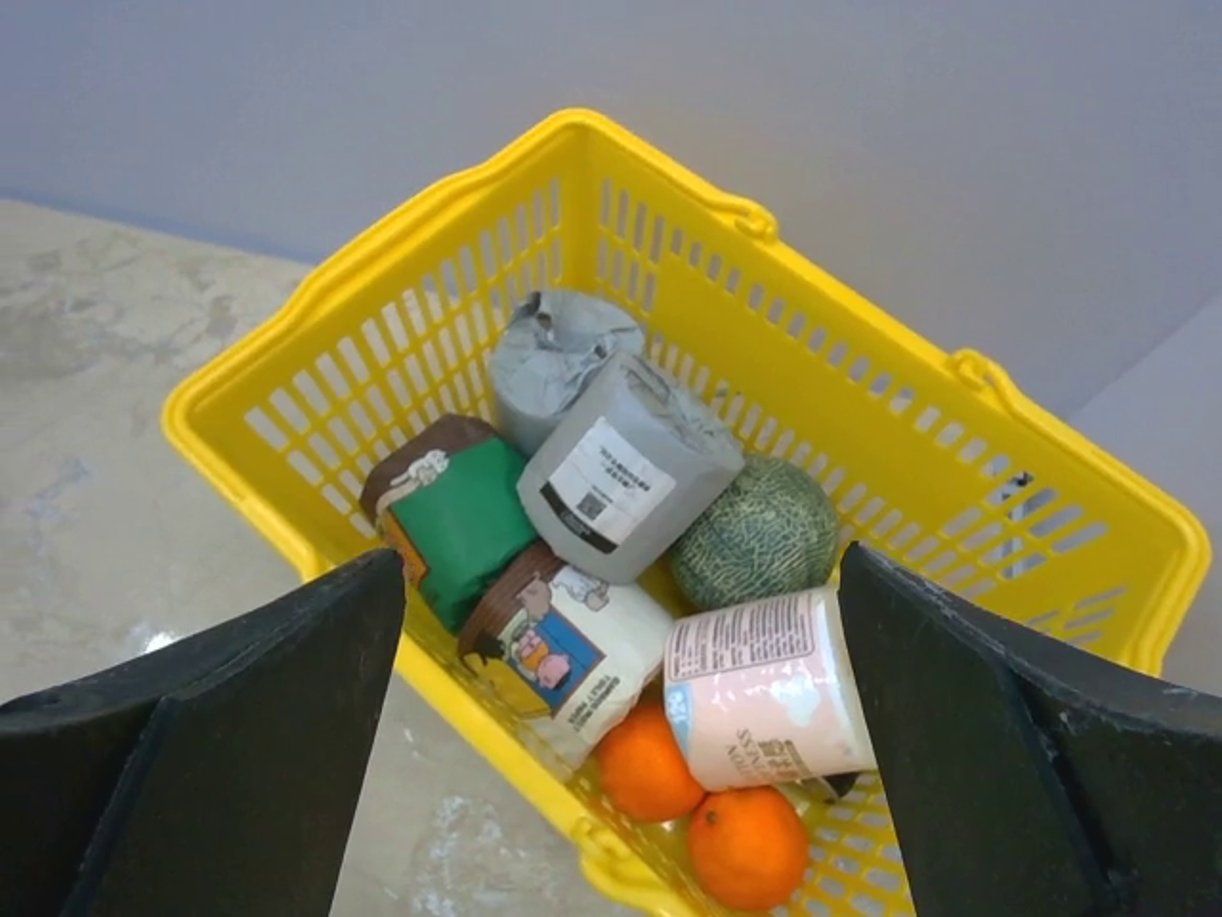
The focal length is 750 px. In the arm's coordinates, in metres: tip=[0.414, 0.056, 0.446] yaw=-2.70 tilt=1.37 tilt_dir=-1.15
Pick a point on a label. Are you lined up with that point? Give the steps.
Label: at (604, 488)
Where the gripper would land if lowered vertically: (585, 773)
Offset right in the picture ≈ 0.007 m
Offset up in the picture ≈ 0.150 m
Picture right, in the arm's axes = (cos(yaw), sin(yaw)) = (cos(-2.70), sin(-2.70)) = (-0.904, -0.427)
Picture up, in the arm's axes = (-sin(yaw), cos(yaw)) = (0.427, -0.904)
Move = offset right × picture right + offset up × picture up = 0.007 × (-0.904, -0.427) + 0.150 × (0.427, -0.904) = (0.058, -0.139) m
Target = tip + move = (0.414, 0.056) + (0.058, -0.139) = (0.472, -0.083) m
Length of the move = √(0.058² + (-0.139)²) = 0.151 m
Lined up (within 0.02 m)? 0.151 ≥ 0.02, so no
